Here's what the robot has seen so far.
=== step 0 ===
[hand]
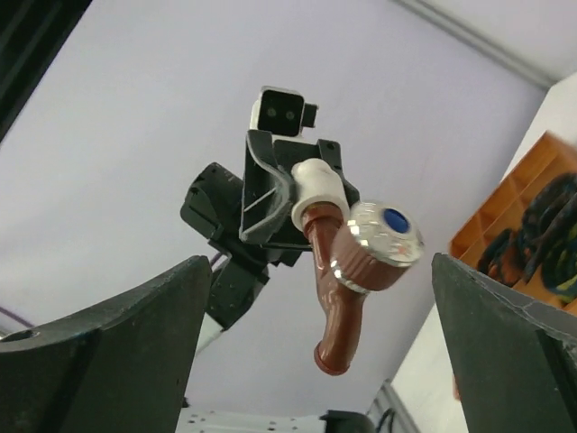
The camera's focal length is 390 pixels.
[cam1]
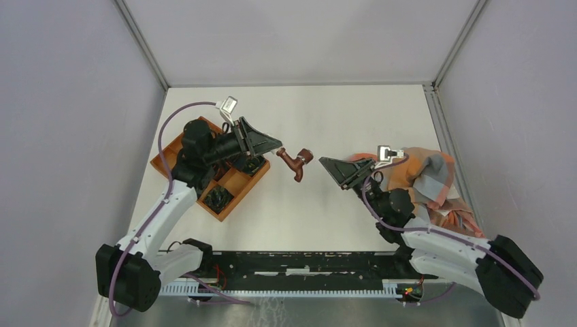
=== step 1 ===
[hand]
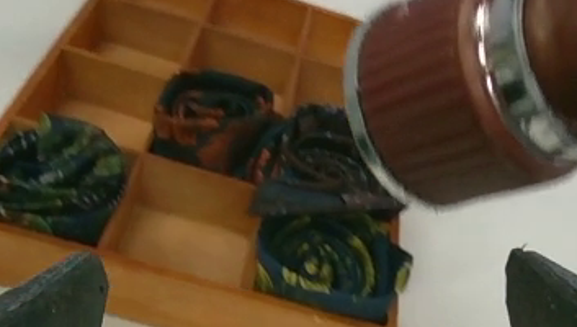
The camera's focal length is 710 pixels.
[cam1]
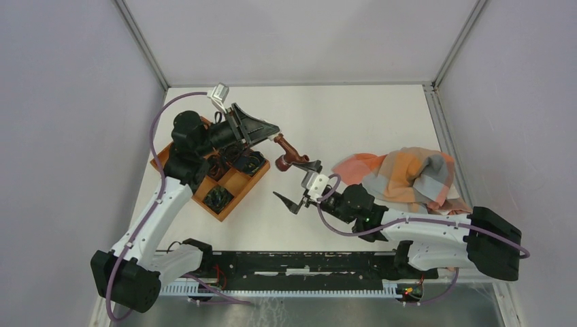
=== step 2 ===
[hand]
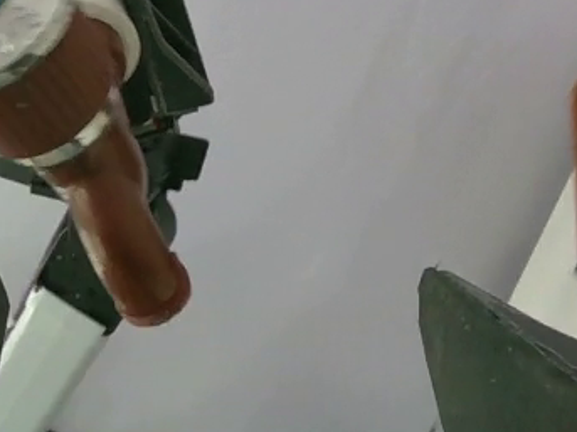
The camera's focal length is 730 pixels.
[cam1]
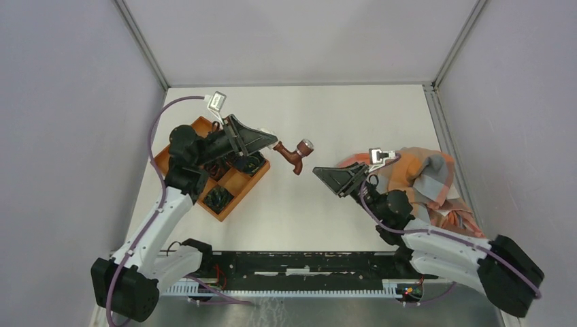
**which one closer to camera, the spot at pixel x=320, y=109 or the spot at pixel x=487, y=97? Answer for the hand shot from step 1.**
The spot at pixel x=487, y=97

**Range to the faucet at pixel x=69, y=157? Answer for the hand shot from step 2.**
Approximately 15.7 cm

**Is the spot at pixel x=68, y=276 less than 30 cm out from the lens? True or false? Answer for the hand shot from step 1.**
True

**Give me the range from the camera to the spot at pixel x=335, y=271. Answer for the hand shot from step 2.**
Approximately 79.9 cm

